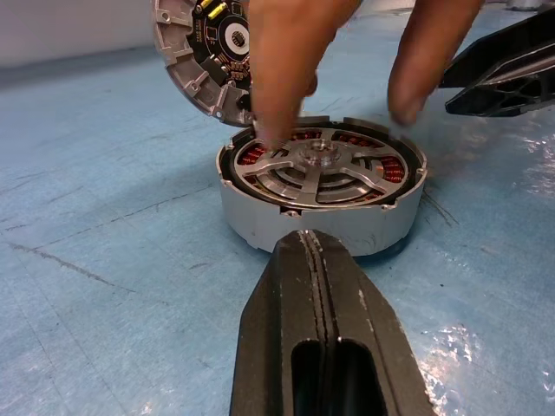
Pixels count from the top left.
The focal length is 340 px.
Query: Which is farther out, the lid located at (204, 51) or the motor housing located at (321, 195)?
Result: the lid
